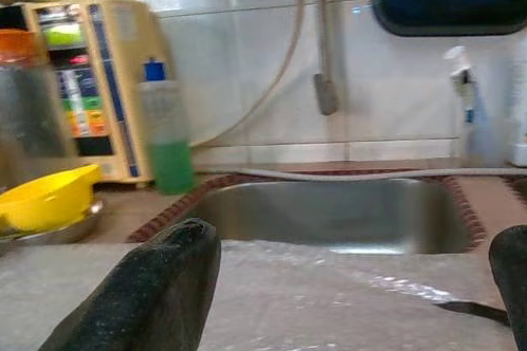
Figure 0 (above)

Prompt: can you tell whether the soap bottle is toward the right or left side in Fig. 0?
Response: Left

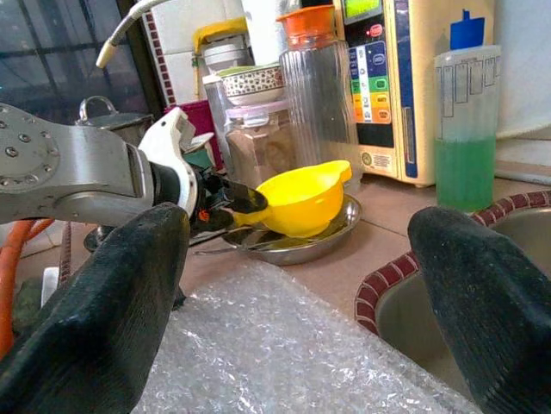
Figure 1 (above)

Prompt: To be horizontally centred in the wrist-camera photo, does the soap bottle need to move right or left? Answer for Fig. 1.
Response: Left

